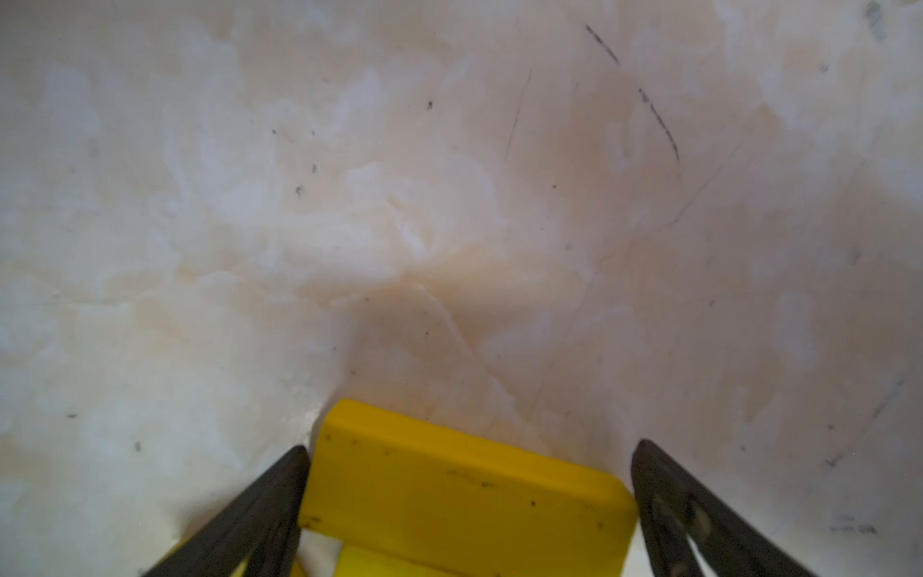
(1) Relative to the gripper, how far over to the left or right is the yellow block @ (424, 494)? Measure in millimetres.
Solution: left 10 millimetres
